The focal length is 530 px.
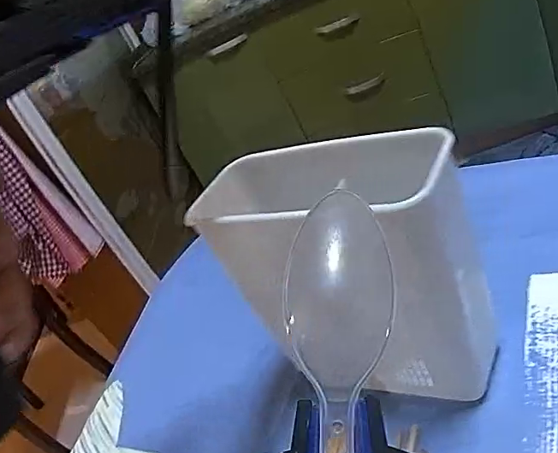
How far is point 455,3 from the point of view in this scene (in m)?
1.451

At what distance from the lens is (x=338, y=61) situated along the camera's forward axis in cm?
158.3

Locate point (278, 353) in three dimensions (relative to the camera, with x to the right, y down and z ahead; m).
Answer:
(-0.001, 0.100, 0.411)

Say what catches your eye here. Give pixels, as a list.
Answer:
- white utensil holder (402, 258)
- clear plastic spoon (340, 284)
- black fork (163, 68)

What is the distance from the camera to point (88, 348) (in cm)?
163.5

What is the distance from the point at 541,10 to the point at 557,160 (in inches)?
50.60

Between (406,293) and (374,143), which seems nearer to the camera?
(406,293)

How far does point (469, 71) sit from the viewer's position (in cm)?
157.8

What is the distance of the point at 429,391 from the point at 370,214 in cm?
20.1

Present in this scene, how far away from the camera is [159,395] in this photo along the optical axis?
437mm

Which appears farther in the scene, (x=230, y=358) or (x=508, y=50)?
(x=508, y=50)

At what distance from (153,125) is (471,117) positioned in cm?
105.6

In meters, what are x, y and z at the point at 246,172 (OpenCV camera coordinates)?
(-0.020, -0.033, 0.322)

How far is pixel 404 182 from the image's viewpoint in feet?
0.883

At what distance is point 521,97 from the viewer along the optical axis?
1622 millimetres

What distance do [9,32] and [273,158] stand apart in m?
0.187

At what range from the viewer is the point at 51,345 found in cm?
209.7

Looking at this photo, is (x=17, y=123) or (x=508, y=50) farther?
(x=508, y=50)
